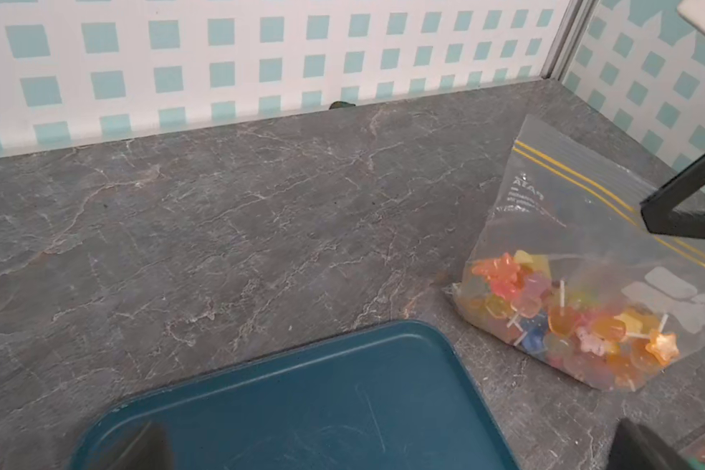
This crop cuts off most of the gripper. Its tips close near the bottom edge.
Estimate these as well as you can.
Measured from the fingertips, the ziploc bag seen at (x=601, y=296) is 11 inches away.
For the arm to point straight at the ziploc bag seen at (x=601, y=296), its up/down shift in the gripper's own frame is 5 inches down.
